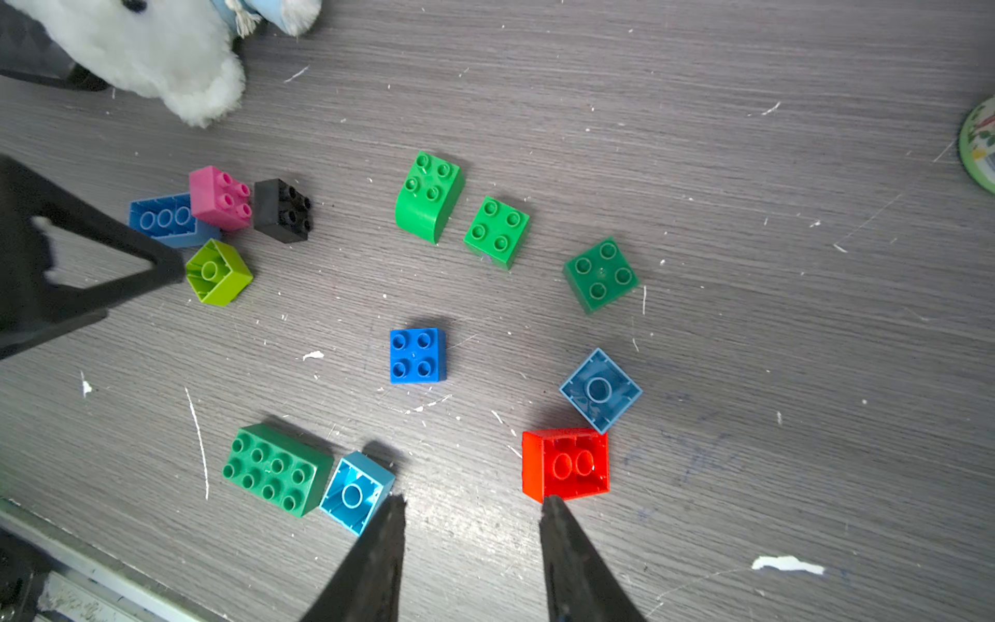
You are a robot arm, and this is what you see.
<question>Report the horizontal and vertical correction that brings the gripper in line with the lime lego brick at (x=433, y=184). Answer in inches. Use a full sentence.</question>
<answer>Lining up the fingers on the lime lego brick at (x=433, y=184) means moving them 1.3 inches to the left and 2.2 inches up.</answer>
<question>Given the gripper's current pointing direction, how far ahead of the fingertips is the green brick at (x=274, y=465)? Answer in inches. Use a full sentence.</question>
<answer>The approach depth from the fingertips to the green brick at (x=274, y=465) is about 3.8 inches.</answer>
<question>If we only count the gripper's forward direction, how far is the blue brick at (x=599, y=390) from the fingertips? Answer in inches. Use a full sentence.</question>
<answer>The axial distance from the jaws to the blue brick at (x=599, y=390) is 3.7 inches.</answer>
<question>With respect to the gripper, is the blue brick at (x=599, y=390) located on the left or on the right? Use a full sentence.</question>
<answer>Relative to the end effector, the blue brick at (x=599, y=390) falls on the right.</answer>
<question>hmm, the green brick at (x=274, y=465)... left of my hand or right? Use a full sentence.</question>
<answer>The side of the gripper that the green brick at (x=274, y=465) is on is the left.</answer>
<question>what's the forward distance to the lime lego brick at (x=433, y=184) from the fingertips along the approach axis
Answer in inches. Use a full sentence.</question>
<answer>The approach depth from the fingertips to the lime lego brick at (x=433, y=184) is about 6.9 inches.</answer>
